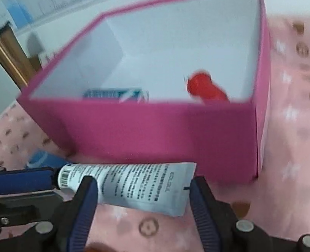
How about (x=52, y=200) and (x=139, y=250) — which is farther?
(x=139, y=250)

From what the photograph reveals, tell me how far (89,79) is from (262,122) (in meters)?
0.31

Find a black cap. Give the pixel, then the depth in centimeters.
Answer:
[62, 177], 15.8 centimeters

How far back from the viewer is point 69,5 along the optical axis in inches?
18.12

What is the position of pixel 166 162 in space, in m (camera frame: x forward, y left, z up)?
(0.228, -0.011, -0.036)

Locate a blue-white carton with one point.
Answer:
(116, 95)

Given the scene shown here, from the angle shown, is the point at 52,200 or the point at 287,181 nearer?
the point at 52,200

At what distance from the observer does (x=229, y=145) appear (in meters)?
0.17

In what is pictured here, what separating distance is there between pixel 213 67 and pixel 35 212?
1.013 ft

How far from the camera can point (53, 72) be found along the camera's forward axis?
0.33 meters

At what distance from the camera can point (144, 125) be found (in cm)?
19.0

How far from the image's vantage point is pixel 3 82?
3.071ft

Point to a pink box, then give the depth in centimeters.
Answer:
(151,132), 19.4 centimeters

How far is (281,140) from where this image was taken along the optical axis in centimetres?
22.0

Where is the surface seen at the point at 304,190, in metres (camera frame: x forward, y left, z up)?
(0.175, -0.136, -0.058)

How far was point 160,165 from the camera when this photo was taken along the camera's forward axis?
0.13 metres

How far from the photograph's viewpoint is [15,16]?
555mm

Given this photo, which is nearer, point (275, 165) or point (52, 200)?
point (52, 200)

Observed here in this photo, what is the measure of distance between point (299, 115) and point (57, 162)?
30.0 cm

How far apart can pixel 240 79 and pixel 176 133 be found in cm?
17.3
